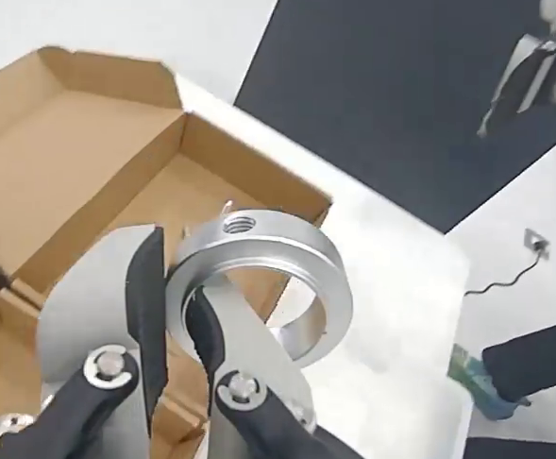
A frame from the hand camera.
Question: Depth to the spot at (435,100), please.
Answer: 122 cm

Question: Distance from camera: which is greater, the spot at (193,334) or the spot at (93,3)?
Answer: the spot at (93,3)

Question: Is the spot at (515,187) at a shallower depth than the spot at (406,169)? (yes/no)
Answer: no

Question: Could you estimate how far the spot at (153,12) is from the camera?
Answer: 213 cm

